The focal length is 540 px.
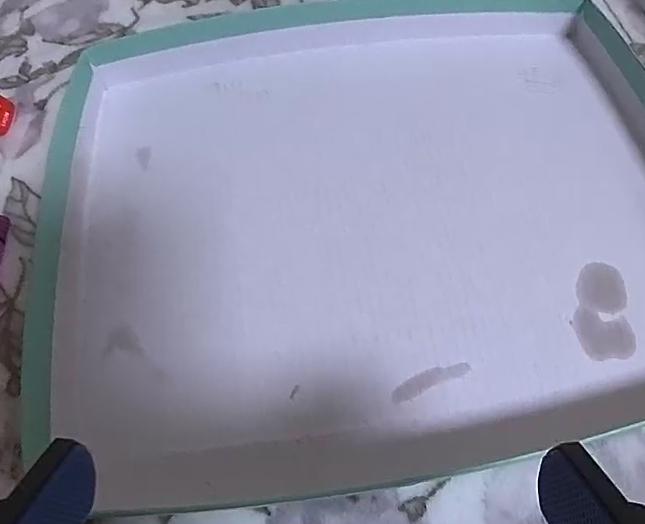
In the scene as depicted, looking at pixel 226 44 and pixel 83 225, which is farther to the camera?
pixel 226 44

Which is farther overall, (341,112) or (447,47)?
(447,47)

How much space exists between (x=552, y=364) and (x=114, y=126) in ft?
0.782

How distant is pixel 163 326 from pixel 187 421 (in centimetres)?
4.0

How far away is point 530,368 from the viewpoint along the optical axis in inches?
7.48

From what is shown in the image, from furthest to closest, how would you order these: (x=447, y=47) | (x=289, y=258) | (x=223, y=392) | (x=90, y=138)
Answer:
(x=447, y=47) > (x=90, y=138) > (x=289, y=258) > (x=223, y=392)

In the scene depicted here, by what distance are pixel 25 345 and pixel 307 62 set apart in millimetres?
199

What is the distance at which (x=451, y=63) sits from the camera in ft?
0.893

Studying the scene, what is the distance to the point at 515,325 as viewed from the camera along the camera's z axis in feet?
0.652

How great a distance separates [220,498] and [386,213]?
0.433ft

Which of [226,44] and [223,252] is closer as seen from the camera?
[223,252]

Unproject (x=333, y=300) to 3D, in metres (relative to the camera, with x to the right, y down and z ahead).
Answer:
(0.004, 0.015, 0.207)

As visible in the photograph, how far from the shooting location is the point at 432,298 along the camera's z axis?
20.6 centimetres

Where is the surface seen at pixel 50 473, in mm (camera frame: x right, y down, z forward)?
(-50, 38, 83)

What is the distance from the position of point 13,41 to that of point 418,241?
315 millimetres

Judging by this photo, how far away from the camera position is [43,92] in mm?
288

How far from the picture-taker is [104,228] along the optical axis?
0.231 metres

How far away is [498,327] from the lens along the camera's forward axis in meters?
0.199

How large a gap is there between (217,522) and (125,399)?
5.9 cm

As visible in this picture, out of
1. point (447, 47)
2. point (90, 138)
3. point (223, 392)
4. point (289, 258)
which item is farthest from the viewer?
point (447, 47)

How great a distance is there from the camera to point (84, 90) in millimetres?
254

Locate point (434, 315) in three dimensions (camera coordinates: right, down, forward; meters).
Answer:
(0.043, 0.020, 0.203)

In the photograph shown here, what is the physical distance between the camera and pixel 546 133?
246mm
